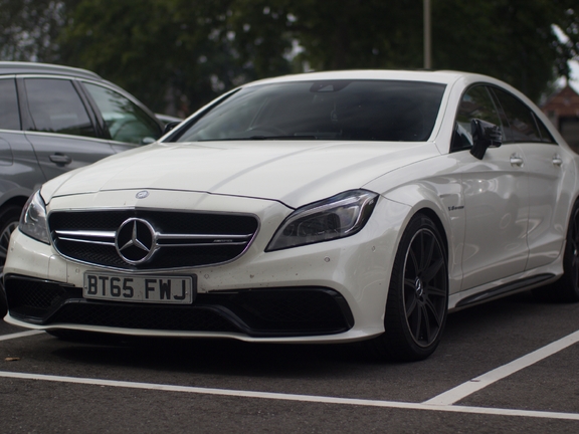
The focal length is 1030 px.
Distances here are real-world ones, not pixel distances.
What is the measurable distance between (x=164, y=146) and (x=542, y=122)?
3.07 meters

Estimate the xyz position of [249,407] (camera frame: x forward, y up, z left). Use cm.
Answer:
(393, -73, 15)

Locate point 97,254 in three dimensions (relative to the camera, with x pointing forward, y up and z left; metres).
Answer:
(4.73, -0.17, 0.88)

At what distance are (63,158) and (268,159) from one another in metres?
2.63

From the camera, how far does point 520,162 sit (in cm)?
644

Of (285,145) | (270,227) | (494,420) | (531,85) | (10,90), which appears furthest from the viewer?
(531,85)

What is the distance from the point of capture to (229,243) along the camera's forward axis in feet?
14.7

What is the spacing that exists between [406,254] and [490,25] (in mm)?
26079

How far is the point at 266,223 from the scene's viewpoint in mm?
4426

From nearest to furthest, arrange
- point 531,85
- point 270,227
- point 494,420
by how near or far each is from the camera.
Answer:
1. point 494,420
2. point 270,227
3. point 531,85

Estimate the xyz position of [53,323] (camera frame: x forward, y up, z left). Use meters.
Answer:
(4.88, -0.51, 1.11)

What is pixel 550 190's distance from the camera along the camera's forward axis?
6.91m

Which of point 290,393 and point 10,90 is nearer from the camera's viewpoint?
point 290,393

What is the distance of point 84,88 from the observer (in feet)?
25.9

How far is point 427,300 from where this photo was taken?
507 centimetres

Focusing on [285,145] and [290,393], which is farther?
[285,145]

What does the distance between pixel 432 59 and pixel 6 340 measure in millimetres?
28243

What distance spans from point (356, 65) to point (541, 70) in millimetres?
6263

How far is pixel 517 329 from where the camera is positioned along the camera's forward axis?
20.2 ft

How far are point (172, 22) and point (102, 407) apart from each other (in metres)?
29.3

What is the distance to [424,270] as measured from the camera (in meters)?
5.03

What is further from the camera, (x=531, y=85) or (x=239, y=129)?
(x=531, y=85)

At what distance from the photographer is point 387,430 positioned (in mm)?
3593
